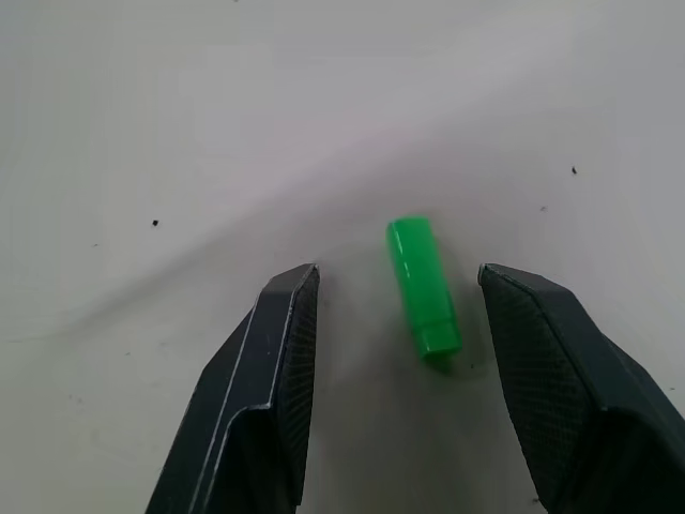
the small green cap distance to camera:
9.7 cm
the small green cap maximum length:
3.4 cm
